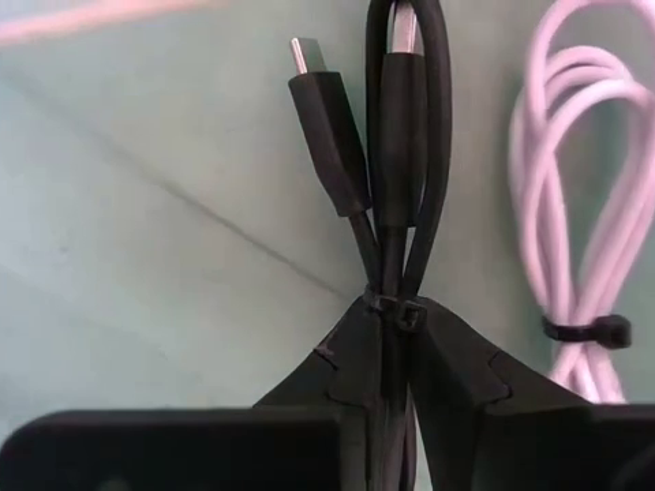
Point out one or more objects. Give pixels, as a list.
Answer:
- coiled white cable [594, 192]
- looped black cable [396, 152]

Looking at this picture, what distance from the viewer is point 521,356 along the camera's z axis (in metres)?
0.108

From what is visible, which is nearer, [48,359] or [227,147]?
[227,147]

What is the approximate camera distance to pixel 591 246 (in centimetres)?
9.3

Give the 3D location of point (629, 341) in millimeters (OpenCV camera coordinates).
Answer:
(64, 20, 89)

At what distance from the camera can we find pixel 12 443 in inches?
1.41

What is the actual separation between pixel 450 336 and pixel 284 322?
0.046 metres

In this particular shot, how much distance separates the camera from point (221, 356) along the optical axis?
0.116m

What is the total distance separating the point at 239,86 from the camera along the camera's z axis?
9.7 cm

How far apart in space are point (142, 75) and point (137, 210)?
1.20 inches

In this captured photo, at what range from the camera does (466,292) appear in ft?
0.345

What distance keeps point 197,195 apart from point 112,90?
0.029 metres

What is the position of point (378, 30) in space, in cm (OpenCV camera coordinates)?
(1.0, -4.3, 8.7)

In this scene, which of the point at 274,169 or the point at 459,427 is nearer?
the point at 459,427

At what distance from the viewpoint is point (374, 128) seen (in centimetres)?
9.1

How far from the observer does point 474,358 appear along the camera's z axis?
0.233 ft

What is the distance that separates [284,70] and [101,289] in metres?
0.070
